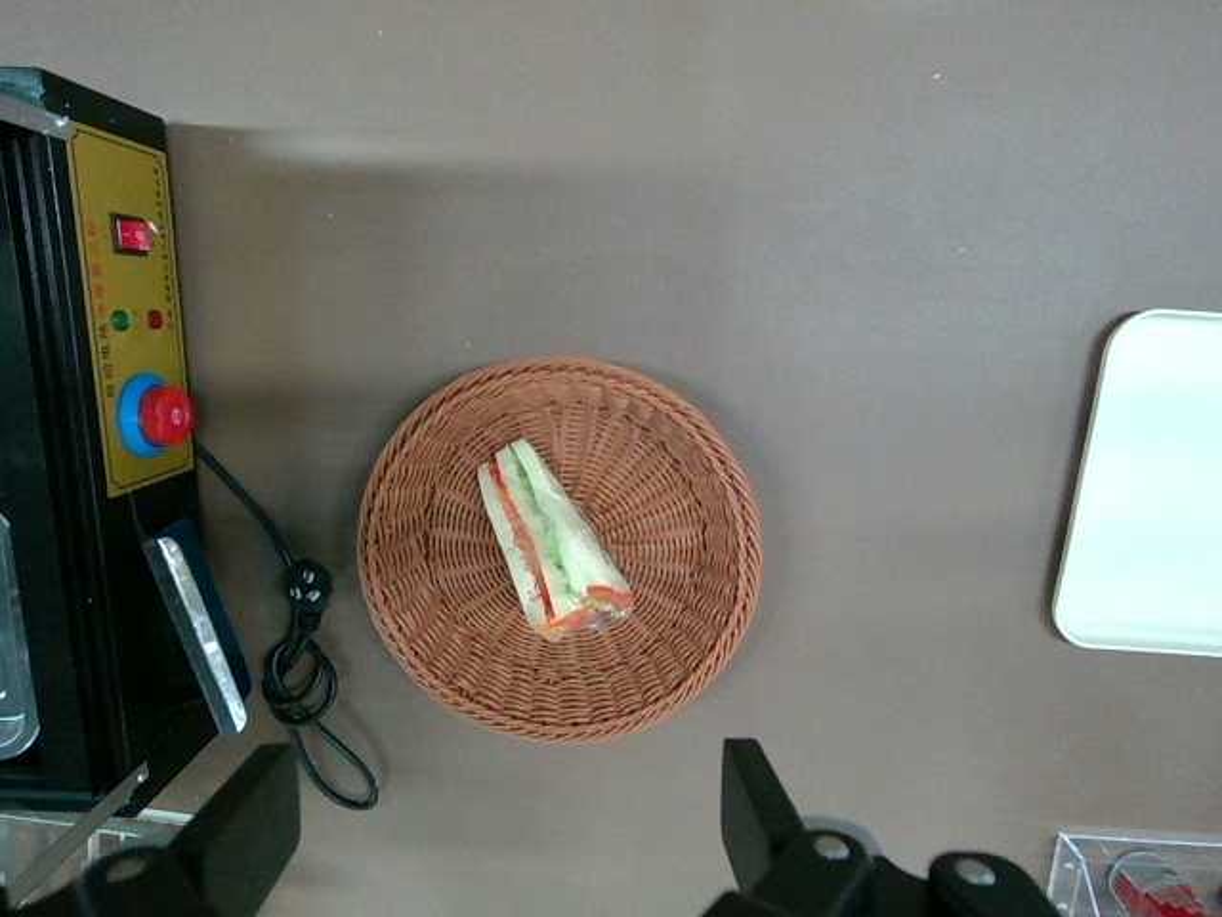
the round reddish-brown wicker basket est. width = 29.2 centimeters
nearest pick (the sandwich, the cream tray) = The sandwich
distance camera to the round reddish-brown wicker basket = 56.9 centimeters
